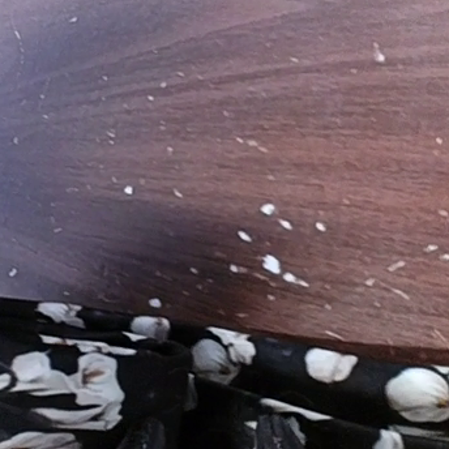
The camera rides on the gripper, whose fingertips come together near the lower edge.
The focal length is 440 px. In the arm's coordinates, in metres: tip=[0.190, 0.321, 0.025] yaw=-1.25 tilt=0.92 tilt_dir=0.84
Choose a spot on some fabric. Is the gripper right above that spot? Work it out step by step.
Fabric: at (26, 390)
Where the gripper would land: (238, 428)
Error right in the picture ≈ -0.013 m
Error up in the picture ≈ 0.012 m
Picture right, in the arm's axes = (cos(yaw), sin(yaw)) = (cos(-1.25), sin(-1.25)) = (0.315, -0.949)
Picture up, in the arm's axes = (-sin(yaw), cos(yaw)) = (0.949, 0.315)
Move = error right × picture right + error up × picture up = -0.013 × (0.315, -0.949) + 0.012 × (0.949, 0.315) = (0.007, 0.016) m
Target = tip + move = (0.190, 0.321) + (0.007, 0.016) = (0.197, 0.337) m
Length of the move = √(0.007² + 0.016²) = 0.017 m
Lined up (within 0.02 m)? 0.017 < 0.02, so yes
